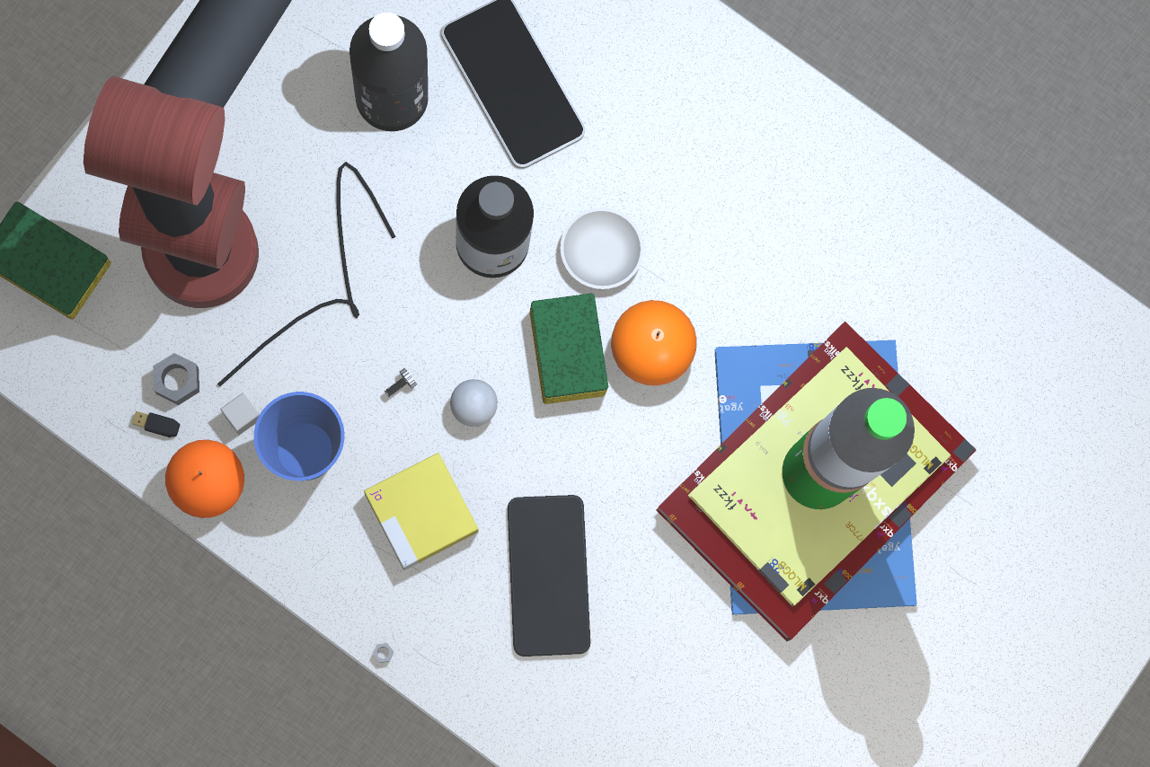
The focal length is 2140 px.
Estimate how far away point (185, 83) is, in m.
1.61
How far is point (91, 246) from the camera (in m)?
1.92
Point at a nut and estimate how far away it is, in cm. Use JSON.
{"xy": [383, 659], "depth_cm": 188.8}
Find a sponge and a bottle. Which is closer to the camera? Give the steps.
Sponge: pixel (569, 348), depth ≈ 191.8 cm
Bottle: pixel (861, 438), depth ≈ 164.1 cm
Depths: 164.1 < 191.8
Answer: bottle
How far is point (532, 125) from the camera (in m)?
1.99
